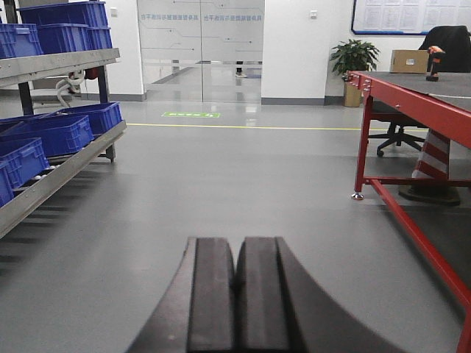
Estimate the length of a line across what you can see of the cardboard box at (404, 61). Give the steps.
True span: about 24.9 cm
Edges: (391, 61), (427, 61)
Span in pixels = 427 - 391 = 36 px
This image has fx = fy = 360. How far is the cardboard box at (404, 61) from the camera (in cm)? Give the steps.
Depth = focal length * true span / span in pixels = 360 * 24.9 / 36 = 249.0 cm
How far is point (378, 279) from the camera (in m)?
1.596
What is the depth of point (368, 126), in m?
2.287
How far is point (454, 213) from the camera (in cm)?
219.6
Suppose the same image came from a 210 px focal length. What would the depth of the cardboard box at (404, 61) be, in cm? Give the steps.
Depth = focal length * true span / span in pixels = 210 * 24.9 / 36 = 145.2 cm
